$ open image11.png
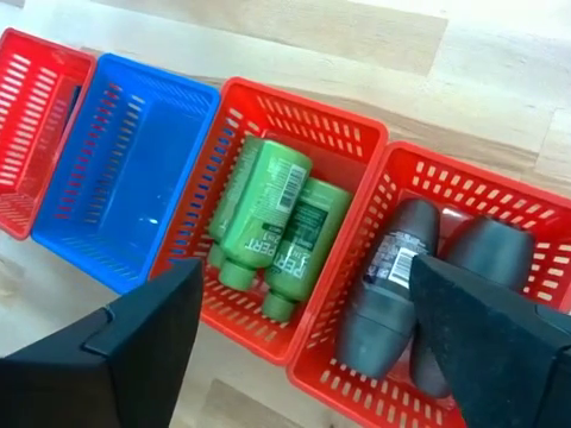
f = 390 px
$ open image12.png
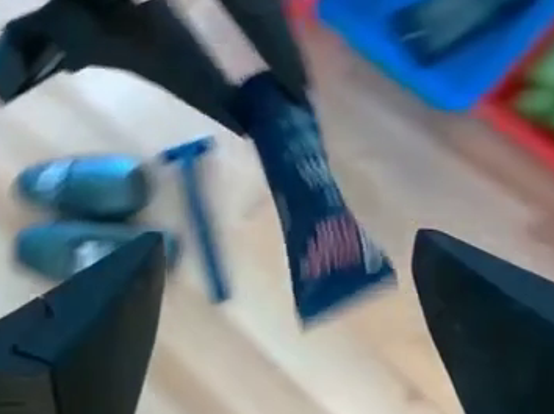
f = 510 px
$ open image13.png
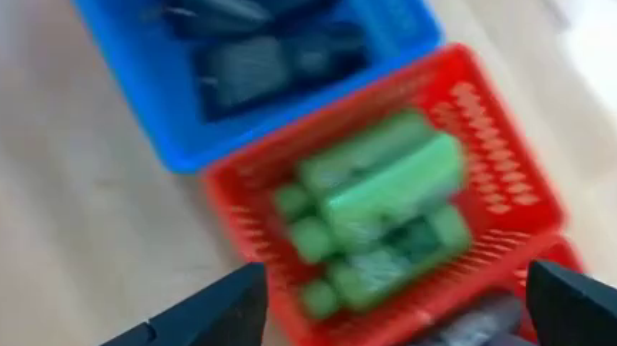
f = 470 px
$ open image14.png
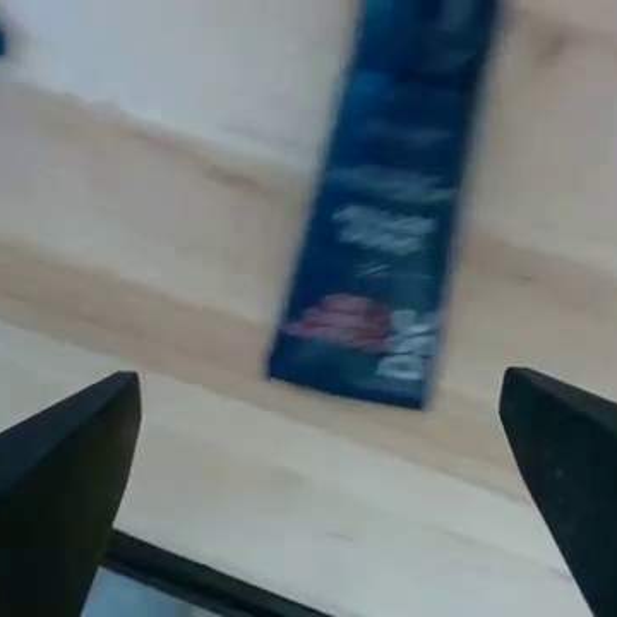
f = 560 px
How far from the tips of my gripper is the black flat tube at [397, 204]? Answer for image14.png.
It measures 4.3 cm.
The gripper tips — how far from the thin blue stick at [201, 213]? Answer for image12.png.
About 25.6 cm.
